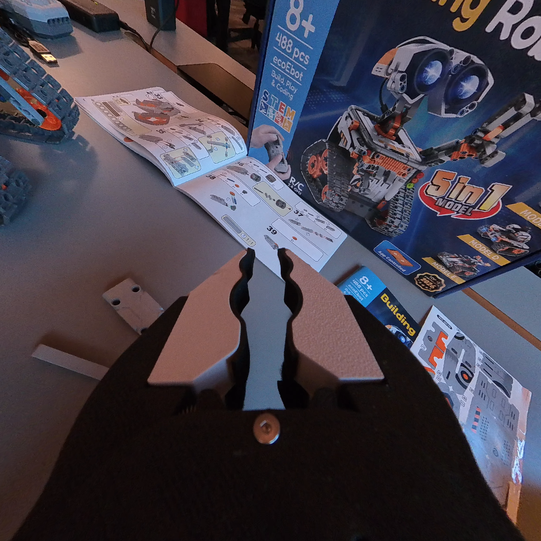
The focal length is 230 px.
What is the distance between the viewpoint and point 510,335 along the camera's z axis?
29.6cm

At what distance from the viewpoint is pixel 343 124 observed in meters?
0.223

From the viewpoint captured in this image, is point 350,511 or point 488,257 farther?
point 488,257

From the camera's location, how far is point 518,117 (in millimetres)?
154

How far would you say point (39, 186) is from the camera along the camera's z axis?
0.691 ft

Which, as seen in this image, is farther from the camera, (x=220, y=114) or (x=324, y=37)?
(x=220, y=114)

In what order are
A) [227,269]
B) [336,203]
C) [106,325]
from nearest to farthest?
1. [227,269]
2. [106,325]
3. [336,203]

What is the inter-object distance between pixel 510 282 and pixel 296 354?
0.472 m

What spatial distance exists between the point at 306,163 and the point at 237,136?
0.110m

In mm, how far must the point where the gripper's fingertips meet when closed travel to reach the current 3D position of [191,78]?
435

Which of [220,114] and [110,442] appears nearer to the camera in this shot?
[110,442]

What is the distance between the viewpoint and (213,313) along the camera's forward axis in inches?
3.39

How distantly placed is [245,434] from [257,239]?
0.708 feet

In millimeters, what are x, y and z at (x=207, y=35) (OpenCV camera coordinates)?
(-651, -2429, 2347)

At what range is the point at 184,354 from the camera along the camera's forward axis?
0.071 meters

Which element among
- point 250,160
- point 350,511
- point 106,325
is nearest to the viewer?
point 350,511

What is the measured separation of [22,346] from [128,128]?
0.844 ft

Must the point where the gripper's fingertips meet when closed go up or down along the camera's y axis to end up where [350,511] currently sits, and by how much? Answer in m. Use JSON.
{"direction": "down", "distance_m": 0.055}

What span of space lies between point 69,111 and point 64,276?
0.583 feet

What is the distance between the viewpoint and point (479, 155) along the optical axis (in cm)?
17.8

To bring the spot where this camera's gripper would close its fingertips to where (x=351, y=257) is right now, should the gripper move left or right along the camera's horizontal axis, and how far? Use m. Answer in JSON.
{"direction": "right", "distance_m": 0.103}

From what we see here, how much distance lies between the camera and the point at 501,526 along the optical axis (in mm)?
41

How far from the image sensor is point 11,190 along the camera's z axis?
0.172 m

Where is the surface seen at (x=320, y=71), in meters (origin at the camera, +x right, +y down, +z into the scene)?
(0.046, -0.183, 0.208)

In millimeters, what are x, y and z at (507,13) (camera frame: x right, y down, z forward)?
(139, -151, 133)

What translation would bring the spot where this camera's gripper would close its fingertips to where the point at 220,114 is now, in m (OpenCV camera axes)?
(-0.079, -0.238, 0.212)

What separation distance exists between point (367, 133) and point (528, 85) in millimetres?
102
